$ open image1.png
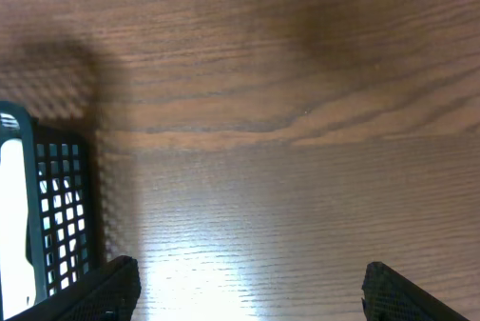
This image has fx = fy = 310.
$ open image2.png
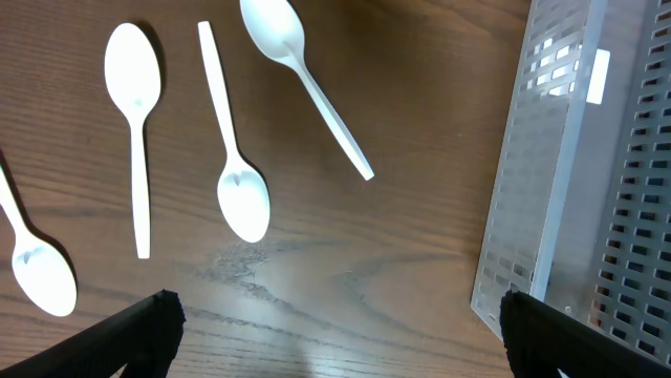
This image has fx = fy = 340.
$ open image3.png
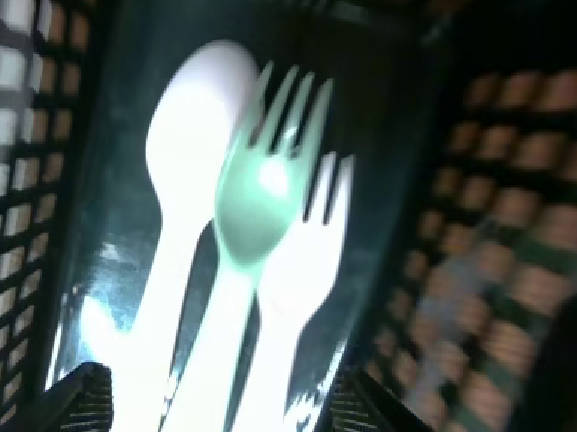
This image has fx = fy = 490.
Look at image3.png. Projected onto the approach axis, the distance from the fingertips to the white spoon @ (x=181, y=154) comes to 4.5 cm.
